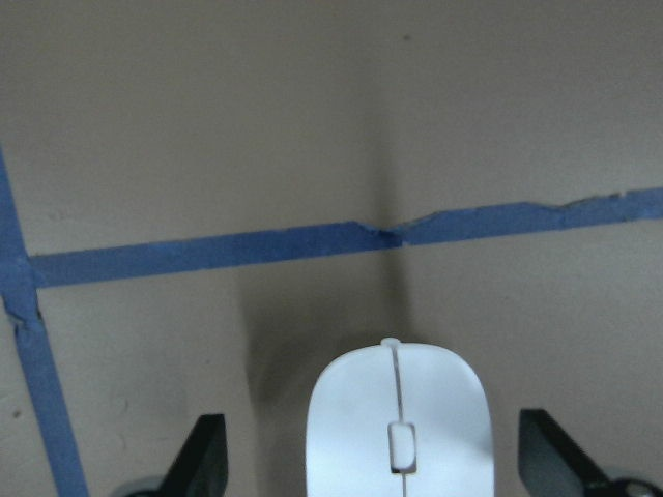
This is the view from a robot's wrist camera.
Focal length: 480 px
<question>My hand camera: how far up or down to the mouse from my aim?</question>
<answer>Up: 10 mm</answer>
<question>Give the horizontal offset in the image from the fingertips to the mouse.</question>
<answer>Right: 8 mm</answer>
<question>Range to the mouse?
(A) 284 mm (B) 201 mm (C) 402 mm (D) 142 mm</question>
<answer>(D)</answer>
